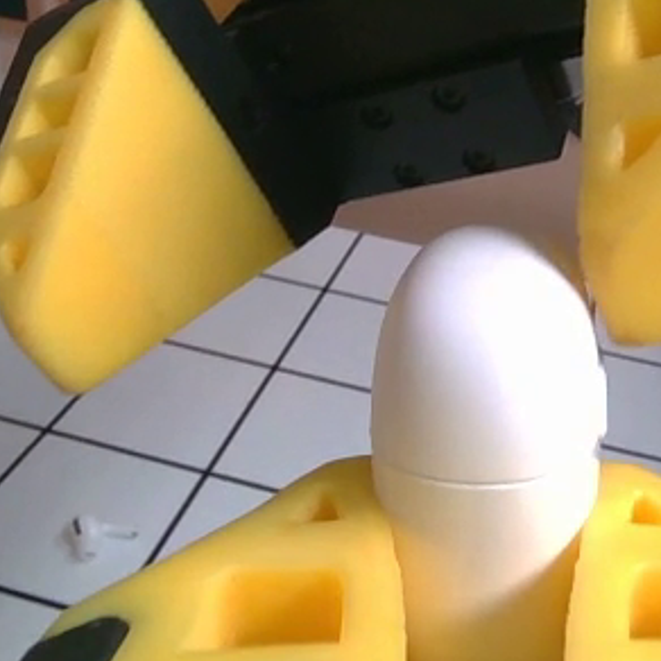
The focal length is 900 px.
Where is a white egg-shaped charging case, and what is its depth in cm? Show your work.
Position in the image: (487, 399)
Edges: (371, 468), (597, 482)
Apparent size = √((597 - 371)² + (482 - 468)²) = 226 px
Physical size ≈ 2.0 cm
Depth = focal length · physical size / apparent size = 900 · 2.0 / 226 = 8.0 cm
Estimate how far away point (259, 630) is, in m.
0.071
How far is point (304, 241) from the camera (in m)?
0.178
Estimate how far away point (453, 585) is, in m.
0.076
